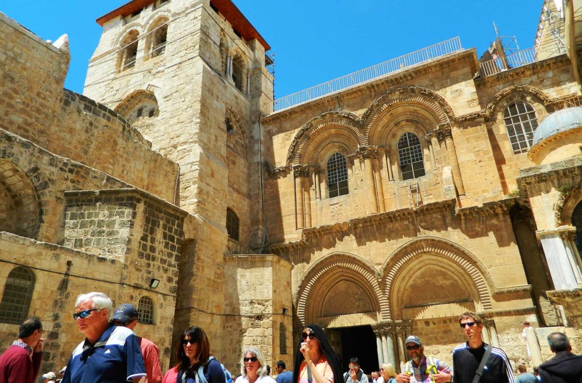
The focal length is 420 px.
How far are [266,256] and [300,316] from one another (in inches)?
100

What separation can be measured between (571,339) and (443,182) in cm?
555

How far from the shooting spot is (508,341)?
10.9 meters

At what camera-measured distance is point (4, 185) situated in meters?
9.35

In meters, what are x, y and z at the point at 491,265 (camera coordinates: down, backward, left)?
(2.08, -11.77, -5.63)

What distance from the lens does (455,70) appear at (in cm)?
1431

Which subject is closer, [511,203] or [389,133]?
[511,203]

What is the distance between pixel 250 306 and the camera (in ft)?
41.4

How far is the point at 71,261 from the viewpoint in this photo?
834 centimetres

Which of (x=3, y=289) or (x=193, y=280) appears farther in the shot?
(x=193, y=280)

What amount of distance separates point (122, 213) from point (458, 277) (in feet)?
31.5

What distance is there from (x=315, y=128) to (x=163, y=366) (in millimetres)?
10149

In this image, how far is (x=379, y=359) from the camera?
12703 millimetres

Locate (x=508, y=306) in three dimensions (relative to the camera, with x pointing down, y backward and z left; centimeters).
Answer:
(306, -1116, -579)

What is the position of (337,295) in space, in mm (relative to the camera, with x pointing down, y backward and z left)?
(3544, -14203, -1570)

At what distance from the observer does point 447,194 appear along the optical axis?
41.8ft

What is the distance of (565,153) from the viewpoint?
10852mm

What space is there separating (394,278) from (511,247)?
345 cm

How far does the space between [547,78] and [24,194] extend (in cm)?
1522

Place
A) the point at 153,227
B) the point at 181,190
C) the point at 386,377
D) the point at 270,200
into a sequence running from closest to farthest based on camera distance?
the point at 386,377 → the point at 153,227 → the point at 181,190 → the point at 270,200

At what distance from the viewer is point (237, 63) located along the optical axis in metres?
20.2

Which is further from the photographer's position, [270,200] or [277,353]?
[270,200]

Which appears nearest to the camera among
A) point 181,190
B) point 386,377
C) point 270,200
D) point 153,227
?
point 386,377
